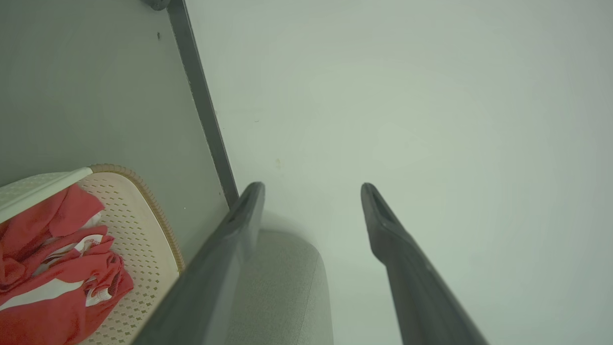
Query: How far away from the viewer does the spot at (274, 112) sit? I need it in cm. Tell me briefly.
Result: The range from the camera to the spot at (274, 112) is 61.2 centimetres.
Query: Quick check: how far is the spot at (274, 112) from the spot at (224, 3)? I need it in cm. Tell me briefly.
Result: The straight-line distance between the spot at (274, 112) and the spot at (224, 3) is 24.9 centimetres.
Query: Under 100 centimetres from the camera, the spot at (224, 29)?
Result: yes
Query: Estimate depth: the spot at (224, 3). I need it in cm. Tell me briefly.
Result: The estimated depth of the spot at (224, 3) from the camera is 51.8 centimetres.
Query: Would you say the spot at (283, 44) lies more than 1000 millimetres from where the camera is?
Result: no
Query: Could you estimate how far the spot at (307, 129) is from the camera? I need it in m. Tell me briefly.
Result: The z-distance from the camera to the spot at (307, 129) is 0.604 metres.
